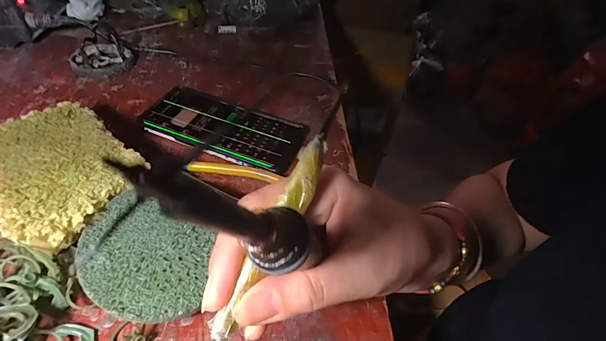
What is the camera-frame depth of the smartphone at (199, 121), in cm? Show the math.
Edges: (151, 106), (297, 152)
Physical size across the line of sight ≈ 16.6 cm
Size in pixels = √((297 − 151)² + (152 − 106)²) = 153 px
Focal length ≈ 340 px
Depth = focal length × physical size / size in pixels = 340 × 16.6 / 153 = 36.9 cm
